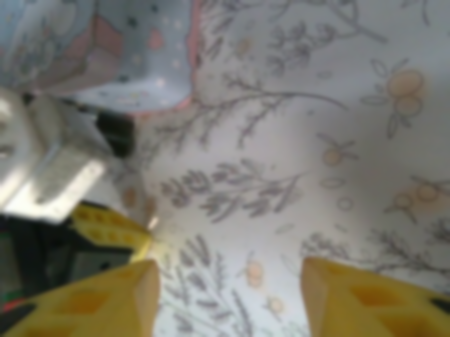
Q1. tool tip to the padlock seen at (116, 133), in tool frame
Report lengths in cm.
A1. left 8.7cm, up 0.6cm and forward 13.7cm

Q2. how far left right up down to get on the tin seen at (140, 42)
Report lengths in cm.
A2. left 4.9cm and up 7.1cm

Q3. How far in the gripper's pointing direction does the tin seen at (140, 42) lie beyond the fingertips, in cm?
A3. roughly 10.0cm

